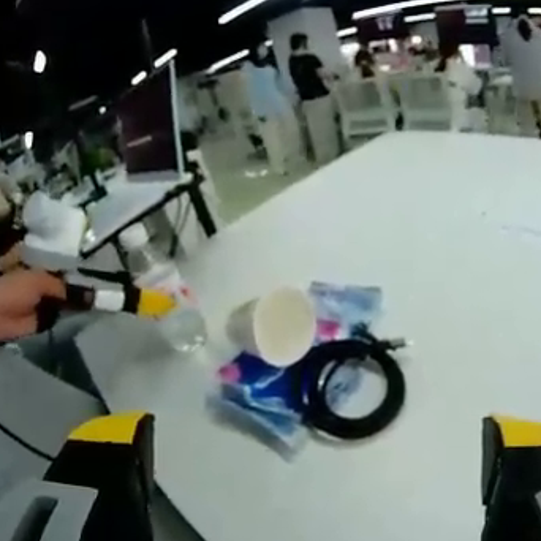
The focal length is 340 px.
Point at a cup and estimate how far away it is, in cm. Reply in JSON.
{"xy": [271, 325], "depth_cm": 29.5}
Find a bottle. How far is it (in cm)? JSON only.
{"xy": [155, 272], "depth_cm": 35.3}
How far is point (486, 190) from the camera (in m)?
0.59
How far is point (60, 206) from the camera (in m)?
0.26
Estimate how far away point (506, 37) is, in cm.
183.8
